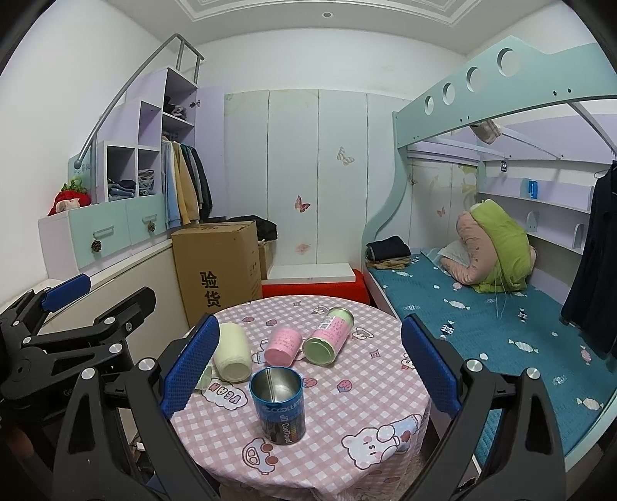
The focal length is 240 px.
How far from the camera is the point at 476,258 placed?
49.44 inches

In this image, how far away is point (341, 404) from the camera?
0.33 m

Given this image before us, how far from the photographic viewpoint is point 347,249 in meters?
1.97

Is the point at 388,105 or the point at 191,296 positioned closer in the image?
the point at 191,296

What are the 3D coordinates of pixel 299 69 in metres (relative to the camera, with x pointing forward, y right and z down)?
(1.565, -0.076, -1.518)

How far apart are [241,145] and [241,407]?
183.4cm

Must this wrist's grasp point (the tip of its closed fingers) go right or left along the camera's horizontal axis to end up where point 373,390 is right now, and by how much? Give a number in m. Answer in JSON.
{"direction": "right", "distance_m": 0.115}

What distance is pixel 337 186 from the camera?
72.11 inches

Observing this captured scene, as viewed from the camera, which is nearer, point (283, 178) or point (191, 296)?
point (191, 296)

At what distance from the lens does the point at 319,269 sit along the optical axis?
1.85 meters

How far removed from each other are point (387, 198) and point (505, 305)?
1.23 m

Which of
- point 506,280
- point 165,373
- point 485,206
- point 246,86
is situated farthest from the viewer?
point 246,86

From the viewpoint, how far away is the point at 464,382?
6.3cm

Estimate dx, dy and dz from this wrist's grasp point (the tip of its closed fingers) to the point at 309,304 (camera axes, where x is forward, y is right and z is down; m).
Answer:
(0.561, 0.002, 0.120)

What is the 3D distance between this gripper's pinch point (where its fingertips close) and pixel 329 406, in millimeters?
300

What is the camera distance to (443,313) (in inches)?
41.64

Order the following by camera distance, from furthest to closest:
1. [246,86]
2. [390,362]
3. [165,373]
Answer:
[246,86], [390,362], [165,373]

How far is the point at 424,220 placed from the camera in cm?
189.0

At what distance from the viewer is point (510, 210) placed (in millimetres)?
1345

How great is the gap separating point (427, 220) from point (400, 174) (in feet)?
1.58

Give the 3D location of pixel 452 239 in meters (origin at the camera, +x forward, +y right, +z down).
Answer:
(1.929, 1.340, -0.106)

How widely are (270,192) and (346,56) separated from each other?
55.01 inches

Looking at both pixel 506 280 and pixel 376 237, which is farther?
pixel 376 237

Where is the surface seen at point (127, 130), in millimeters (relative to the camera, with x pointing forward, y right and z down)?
(870, -966, -643)

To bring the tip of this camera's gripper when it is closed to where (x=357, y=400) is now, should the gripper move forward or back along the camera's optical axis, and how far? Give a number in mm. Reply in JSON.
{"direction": "forward", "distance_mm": 209}

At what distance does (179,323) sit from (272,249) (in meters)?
0.96

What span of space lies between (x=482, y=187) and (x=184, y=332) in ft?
8.84
